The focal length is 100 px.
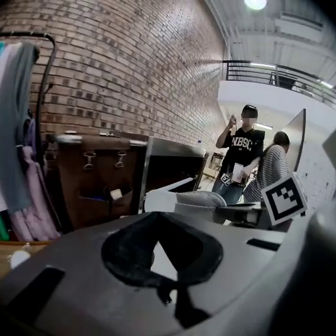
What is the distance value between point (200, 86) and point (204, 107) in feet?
1.477

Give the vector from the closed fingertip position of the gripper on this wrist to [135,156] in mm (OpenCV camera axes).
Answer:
(-129, -98, 271)

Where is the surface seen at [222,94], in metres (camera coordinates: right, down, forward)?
(1.530, -2.000, 2.194)

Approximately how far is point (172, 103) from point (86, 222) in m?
1.375

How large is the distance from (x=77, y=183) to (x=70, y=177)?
0.029 meters

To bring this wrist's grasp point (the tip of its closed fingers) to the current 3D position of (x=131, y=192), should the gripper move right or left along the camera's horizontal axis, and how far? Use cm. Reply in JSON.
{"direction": "left", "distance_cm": 13.9}

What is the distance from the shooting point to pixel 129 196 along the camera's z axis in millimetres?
360

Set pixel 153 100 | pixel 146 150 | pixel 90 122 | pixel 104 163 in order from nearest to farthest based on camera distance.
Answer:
1. pixel 104 163
2. pixel 146 150
3. pixel 90 122
4. pixel 153 100

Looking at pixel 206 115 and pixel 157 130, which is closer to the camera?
pixel 157 130

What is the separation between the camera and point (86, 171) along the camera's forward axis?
0.252m

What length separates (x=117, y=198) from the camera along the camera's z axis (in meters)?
0.313

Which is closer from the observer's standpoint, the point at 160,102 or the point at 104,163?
the point at 104,163

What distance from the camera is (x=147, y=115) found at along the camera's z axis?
0.909 m

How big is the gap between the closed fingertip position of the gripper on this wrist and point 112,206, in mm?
308

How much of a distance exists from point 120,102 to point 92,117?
255 millimetres

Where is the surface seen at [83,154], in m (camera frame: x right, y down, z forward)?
(-0.238, -0.038, 0.222)

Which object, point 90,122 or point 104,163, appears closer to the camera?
point 104,163

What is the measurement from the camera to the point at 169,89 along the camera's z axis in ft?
3.237

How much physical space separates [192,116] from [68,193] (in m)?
1.824

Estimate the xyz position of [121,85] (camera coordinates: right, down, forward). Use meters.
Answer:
(-0.353, -0.663, 0.597)

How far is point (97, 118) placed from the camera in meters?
0.572

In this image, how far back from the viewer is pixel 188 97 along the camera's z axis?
1298 millimetres

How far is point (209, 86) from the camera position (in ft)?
5.636

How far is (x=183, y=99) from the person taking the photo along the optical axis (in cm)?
123.3

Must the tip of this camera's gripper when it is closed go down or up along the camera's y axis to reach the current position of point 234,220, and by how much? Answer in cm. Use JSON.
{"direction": "down", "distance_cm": 6.7}

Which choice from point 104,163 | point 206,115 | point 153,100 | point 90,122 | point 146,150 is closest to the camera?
point 104,163

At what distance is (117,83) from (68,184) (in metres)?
0.801
